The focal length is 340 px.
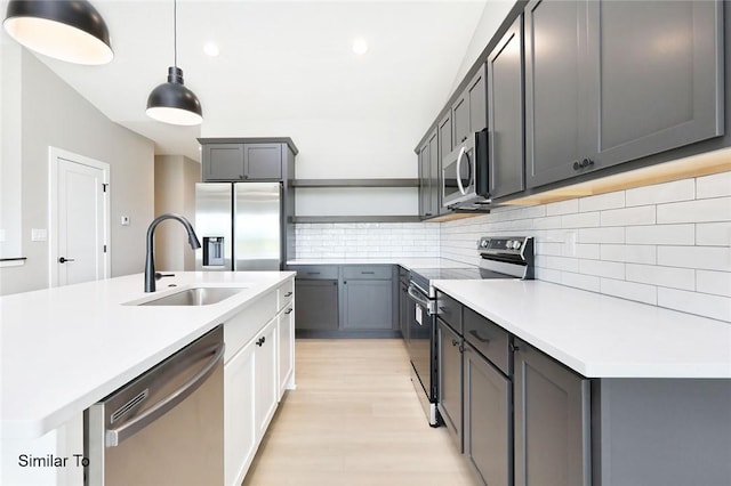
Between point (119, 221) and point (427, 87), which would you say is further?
point (119, 221)

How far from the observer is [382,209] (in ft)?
15.2

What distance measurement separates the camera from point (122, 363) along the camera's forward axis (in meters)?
0.73

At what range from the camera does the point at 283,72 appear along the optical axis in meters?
3.92

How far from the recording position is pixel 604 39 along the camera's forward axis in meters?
1.10

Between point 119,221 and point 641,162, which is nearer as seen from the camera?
point 641,162

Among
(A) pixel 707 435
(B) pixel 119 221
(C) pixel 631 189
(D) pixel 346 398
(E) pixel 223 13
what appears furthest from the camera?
(B) pixel 119 221

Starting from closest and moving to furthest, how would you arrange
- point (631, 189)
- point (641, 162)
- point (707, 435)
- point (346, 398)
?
point (707, 435) < point (641, 162) < point (631, 189) < point (346, 398)

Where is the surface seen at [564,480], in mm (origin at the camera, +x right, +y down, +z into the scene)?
(494, 591, 847)

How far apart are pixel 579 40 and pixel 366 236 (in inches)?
136

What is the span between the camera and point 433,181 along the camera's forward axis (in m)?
3.53

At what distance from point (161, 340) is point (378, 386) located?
7.07 ft

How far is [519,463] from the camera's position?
1102mm

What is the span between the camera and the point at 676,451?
0.75m

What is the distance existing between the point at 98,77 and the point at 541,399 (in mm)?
5670

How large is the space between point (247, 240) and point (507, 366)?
326cm

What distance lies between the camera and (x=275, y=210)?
3854mm

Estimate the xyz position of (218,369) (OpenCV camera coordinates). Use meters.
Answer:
(-0.52, 0.45, 1.21)

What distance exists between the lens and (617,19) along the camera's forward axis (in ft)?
3.44

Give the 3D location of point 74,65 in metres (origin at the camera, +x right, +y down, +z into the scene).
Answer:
(-3.55, -2.17, 4.17)

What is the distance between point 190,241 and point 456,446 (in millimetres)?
1723

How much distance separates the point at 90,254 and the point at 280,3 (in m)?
4.21

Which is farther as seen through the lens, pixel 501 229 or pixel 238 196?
pixel 238 196
